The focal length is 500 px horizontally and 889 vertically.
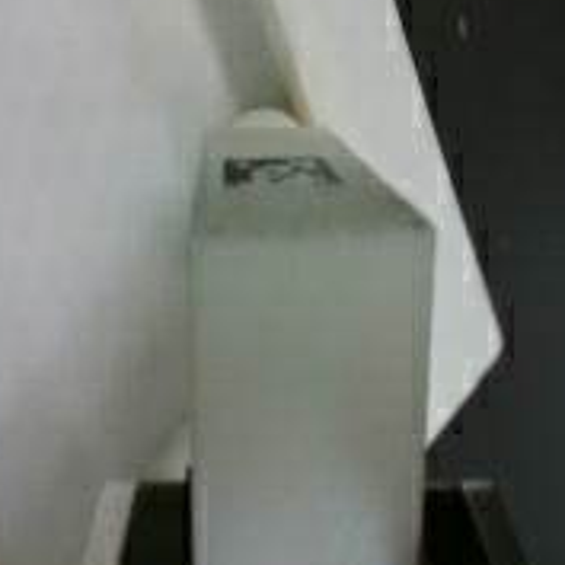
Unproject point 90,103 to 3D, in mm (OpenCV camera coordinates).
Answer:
(-56, -29, 144)

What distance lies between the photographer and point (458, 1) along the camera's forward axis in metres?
0.161

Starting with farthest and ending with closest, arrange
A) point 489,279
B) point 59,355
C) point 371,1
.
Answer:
point 489,279, point 59,355, point 371,1

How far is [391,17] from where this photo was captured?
5.08 inches

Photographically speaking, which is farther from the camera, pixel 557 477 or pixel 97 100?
pixel 557 477

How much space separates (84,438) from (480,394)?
12.9 centimetres

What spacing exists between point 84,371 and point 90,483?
20 millimetres

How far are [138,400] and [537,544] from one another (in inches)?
5.55

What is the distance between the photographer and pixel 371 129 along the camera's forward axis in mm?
131

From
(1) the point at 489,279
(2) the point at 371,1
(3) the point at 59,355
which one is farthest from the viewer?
(1) the point at 489,279

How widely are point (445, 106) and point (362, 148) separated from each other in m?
0.047

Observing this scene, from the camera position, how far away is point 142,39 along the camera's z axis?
0.145 metres

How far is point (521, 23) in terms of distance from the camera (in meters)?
0.165

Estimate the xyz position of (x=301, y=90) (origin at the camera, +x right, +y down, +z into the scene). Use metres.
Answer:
(0.005, -0.028, 0.129)

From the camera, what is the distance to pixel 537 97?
0.553 ft

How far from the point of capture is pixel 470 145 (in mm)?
167

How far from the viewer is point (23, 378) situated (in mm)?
148

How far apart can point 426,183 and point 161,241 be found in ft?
0.252

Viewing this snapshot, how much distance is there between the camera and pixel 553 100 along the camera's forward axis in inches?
6.68

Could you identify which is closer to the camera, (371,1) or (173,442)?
(371,1)

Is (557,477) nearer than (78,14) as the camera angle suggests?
No

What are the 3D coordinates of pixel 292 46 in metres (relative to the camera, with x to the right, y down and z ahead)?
(0.002, -0.034, 0.126)

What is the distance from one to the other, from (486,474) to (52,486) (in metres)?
0.142
